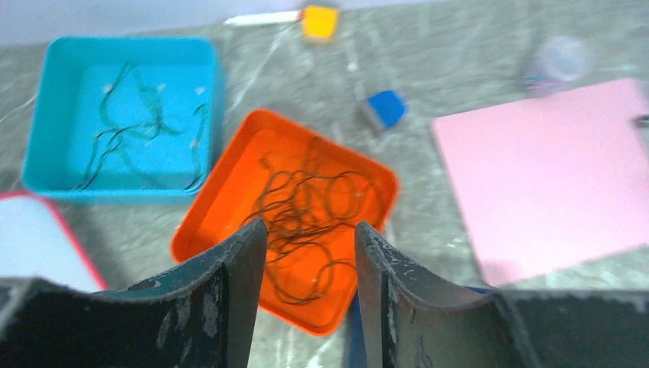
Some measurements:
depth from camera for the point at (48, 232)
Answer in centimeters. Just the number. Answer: 32.4
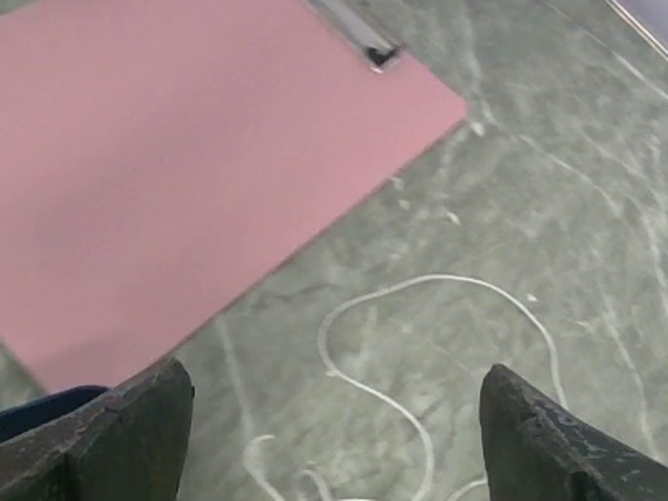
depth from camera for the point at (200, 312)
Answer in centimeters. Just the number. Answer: 36.7
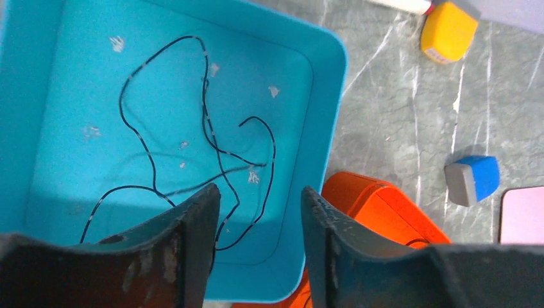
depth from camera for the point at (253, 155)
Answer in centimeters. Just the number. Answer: 22.7
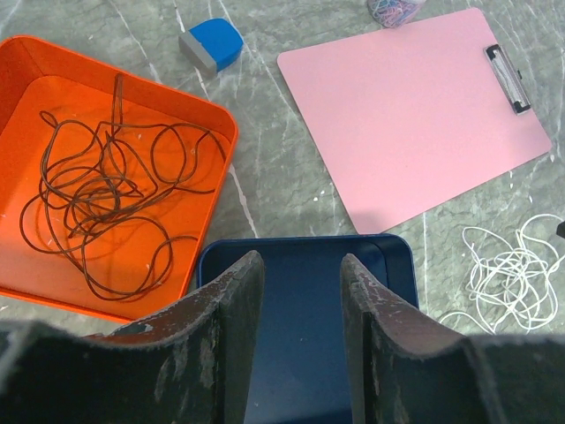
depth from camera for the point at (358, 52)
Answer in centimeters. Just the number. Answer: 43.4
